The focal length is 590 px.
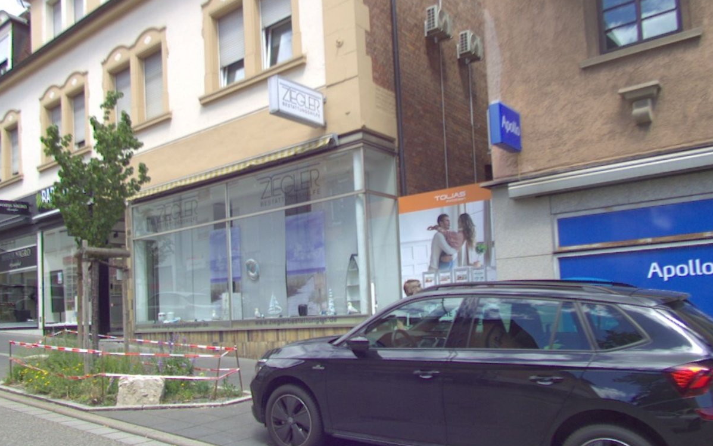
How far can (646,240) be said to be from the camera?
25.9 feet

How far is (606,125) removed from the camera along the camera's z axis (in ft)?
27.1

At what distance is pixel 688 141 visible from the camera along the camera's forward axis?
7790 mm

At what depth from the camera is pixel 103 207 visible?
28.4ft

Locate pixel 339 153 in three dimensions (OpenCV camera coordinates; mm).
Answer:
(-330, -1230, 11104)

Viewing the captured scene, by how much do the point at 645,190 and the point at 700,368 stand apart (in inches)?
185

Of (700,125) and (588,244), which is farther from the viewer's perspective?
(588,244)

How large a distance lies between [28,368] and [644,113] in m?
9.39

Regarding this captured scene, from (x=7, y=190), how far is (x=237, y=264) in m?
10.6

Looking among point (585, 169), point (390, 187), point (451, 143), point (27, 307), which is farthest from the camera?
point (27, 307)

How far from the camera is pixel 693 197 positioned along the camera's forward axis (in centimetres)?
768

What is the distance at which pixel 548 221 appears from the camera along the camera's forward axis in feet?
28.1

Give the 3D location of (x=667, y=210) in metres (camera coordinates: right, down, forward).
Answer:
(3.74, -0.12, 7.82)

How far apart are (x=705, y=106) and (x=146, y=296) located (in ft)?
39.2

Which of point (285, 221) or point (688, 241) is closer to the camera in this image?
point (688, 241)

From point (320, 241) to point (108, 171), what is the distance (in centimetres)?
431

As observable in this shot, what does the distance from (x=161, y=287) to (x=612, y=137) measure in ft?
35.0

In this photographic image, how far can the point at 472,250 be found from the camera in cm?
1037

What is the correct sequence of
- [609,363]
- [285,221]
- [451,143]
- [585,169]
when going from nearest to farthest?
[609,363] < [585,169] < [285,221] < [451,143]

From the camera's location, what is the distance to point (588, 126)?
8.43 metres

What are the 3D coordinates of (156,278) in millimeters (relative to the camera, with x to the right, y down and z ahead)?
(-5067, 1359, 14538)

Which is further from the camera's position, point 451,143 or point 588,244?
point 451,143

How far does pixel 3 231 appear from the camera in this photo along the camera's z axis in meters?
18.2
